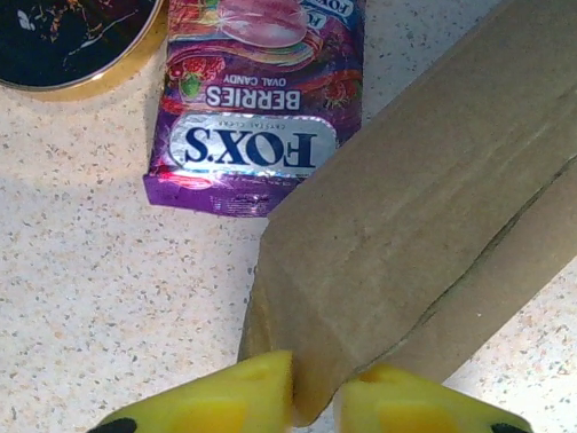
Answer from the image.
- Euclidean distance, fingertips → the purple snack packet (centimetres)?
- About 18.9 centimetres
